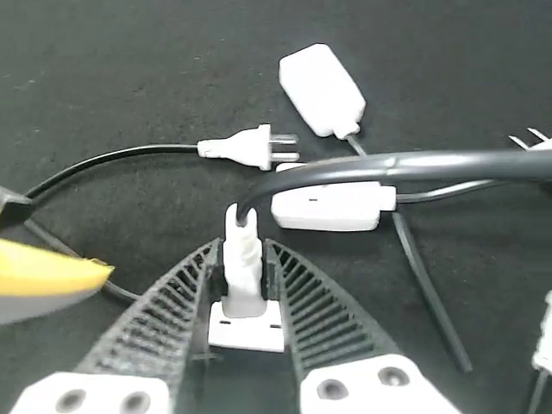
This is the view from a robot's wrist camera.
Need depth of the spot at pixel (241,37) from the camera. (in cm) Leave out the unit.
27.5
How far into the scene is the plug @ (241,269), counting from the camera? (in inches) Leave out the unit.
4.8
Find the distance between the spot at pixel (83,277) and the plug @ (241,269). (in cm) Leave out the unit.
7.5
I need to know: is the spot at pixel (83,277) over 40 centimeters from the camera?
No
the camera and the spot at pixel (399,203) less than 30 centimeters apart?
Yes
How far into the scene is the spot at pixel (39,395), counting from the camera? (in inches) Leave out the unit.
2.8
